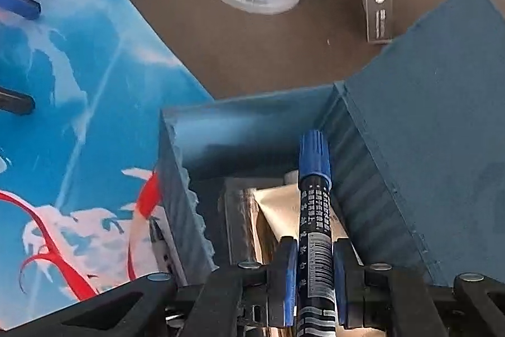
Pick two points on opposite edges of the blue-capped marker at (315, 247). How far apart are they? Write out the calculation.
Real size: about 1.0 cm
Edge pixels: (298, 247), (333, 247)
Size in pixels = 333 - 298 = 35 px
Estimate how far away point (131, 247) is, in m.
0.25
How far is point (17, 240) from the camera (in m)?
0.22
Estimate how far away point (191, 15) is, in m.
0.37
